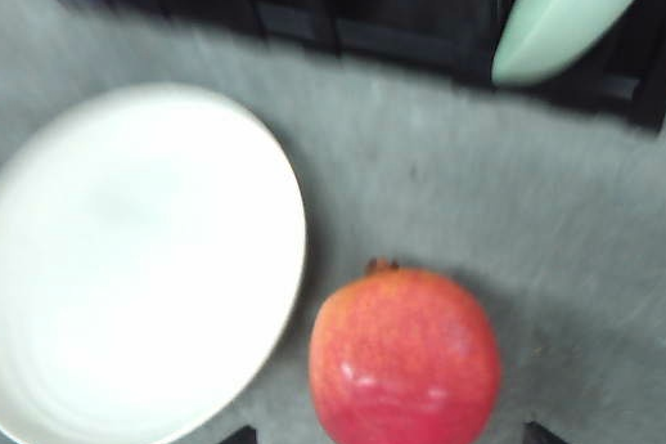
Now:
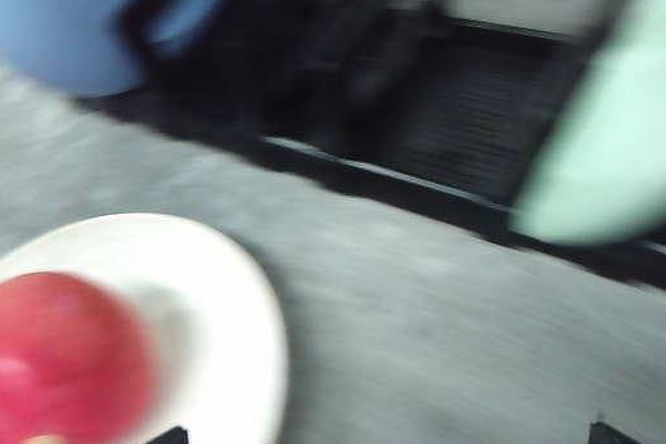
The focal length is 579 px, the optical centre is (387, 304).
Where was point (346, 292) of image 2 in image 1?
[342, 144]
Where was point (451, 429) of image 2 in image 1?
[436, 247]
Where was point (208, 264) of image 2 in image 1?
[220, 125]
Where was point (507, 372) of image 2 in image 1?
[478, 200]
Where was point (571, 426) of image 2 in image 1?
[529, 237]
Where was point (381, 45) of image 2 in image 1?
out of view
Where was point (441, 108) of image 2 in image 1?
out of view
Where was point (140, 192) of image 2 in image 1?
[143, 63]
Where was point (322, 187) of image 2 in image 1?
[311, 48]
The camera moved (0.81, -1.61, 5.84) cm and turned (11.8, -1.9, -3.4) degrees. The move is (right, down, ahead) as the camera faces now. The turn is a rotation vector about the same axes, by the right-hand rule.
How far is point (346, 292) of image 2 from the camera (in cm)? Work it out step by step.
Match in image 1: (342, 144)
Lens distortion: small
Corrected for the turn = (342, 144) rotated by (-11.8, 1.9, 3.4) degrees = (368, 265)
Parallax in y = 265 − 292 = -27 px
Pixels from centre = 265 − 304 = -39 px
Depth = (focal length × move down − pixels from centre × move ahead) ÷ parallax = (579 × (-1.61) − (-39) × 5.84) ÷ (-27) = (-932.19 − (-227.76)) ÷ (-27) = -704.43 ÷ (-27) = 26.1 cm
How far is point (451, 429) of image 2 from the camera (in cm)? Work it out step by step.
Match in image 1: (436, 247)
Lens distortion: small
Corrected for the turn = (436, 247) rotated by (-11.8, 1.9, 3.4) degrees = (455, 370)
Parallax in y = 370 − 429 = -59 px
Pixels from centre = 370 − 304 = 66 px
Depth = (focal length × move down − pixels from centre × move ahead) ÷ parallax = (579 × (-1.61) − 66 × 5.84) ÷ (-59) = (-932.19 − 385.44) ÷ (-59) = -1317.63 ÷ (-59) = 22.3 cm
